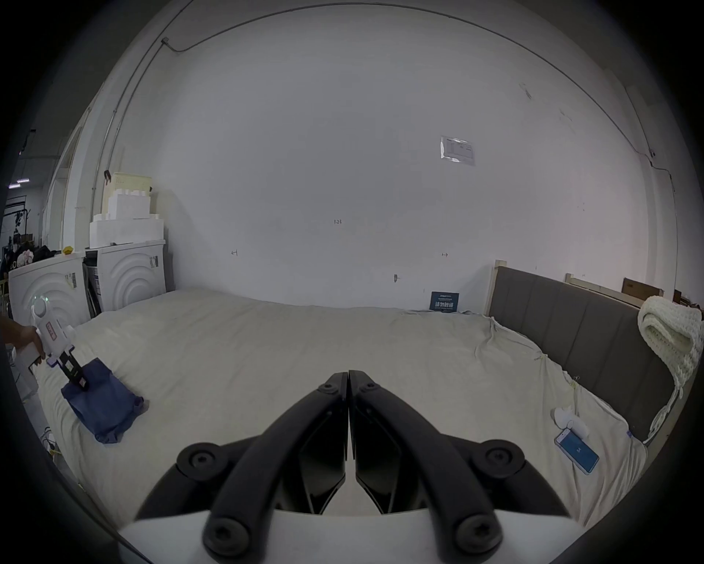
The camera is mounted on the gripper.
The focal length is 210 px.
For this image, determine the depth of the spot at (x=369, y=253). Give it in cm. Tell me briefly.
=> The spot at (x=369, y=253) sits 112 cm from the camera.
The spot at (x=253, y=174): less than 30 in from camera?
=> nope
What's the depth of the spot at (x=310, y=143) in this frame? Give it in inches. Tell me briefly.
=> The camera sees the spot at (x=310, y=143) at a depth of 40 in.
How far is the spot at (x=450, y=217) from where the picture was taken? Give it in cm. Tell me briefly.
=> The estimated depth of the spot at (x=450, y=217) from the camera is 106 cm.
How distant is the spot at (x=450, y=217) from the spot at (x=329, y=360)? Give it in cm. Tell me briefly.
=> The straight-line distance between the spot at (x=329, y=360) and the spot at (x=450, y=217) is 98 cm.
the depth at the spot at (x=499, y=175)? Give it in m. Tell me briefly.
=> The z-distance from the camera to the spot at (x=499, y=175) is 0.97 m.
